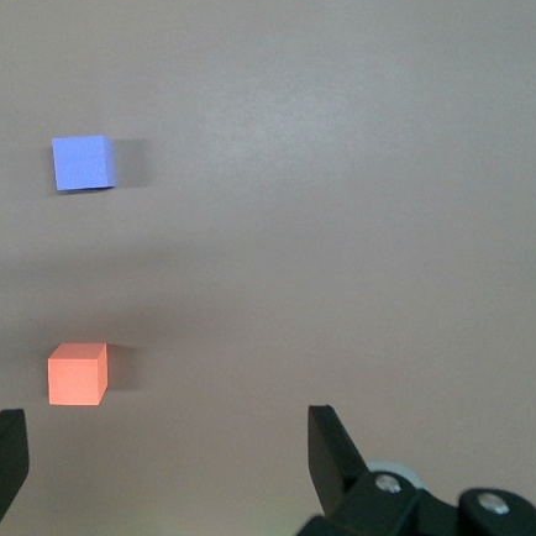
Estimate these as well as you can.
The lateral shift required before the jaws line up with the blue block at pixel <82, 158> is 5 inches to the left.
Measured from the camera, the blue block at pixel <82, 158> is 22 inches away.
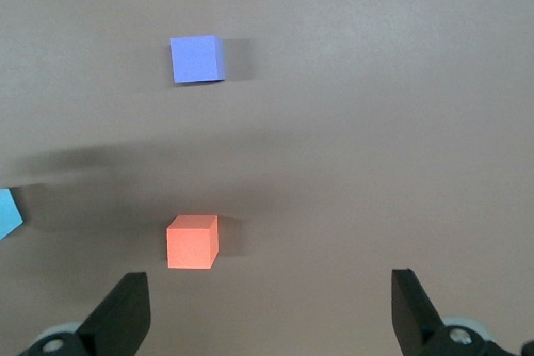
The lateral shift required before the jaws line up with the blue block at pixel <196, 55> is 5 inches to the left.
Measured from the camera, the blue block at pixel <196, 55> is 22 inches away.
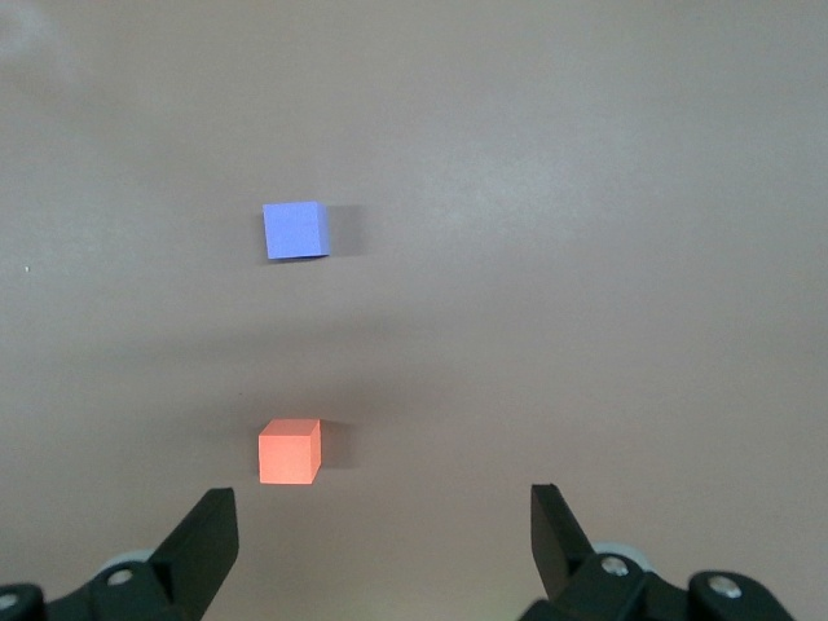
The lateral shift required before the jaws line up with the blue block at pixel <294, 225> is 5 inches to the left.
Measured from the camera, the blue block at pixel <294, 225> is 22 inches away.
